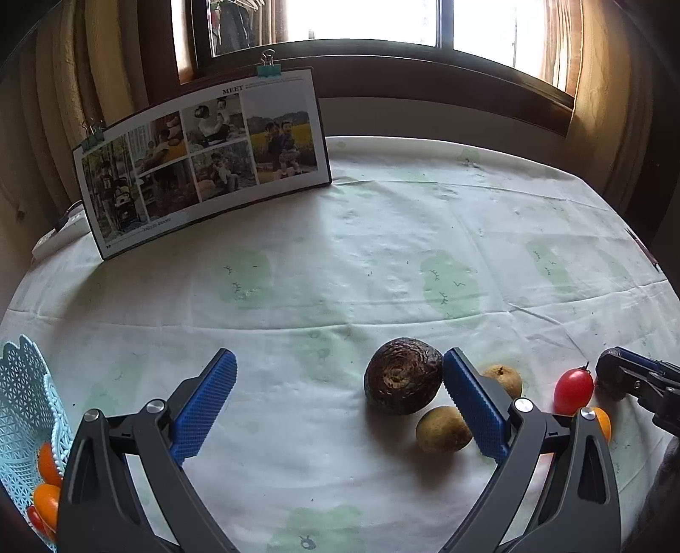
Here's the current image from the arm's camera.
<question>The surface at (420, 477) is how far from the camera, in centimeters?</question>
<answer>9.5cm</answer>
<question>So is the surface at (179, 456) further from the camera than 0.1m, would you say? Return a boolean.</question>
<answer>false</answer>
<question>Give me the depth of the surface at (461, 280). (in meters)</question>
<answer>0.182m</answer>
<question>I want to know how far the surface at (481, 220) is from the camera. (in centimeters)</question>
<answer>23.6cm</answer>
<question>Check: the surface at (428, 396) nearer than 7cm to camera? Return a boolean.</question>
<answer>false</answer>
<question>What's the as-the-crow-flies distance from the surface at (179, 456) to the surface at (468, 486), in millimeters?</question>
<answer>128mm</answer>
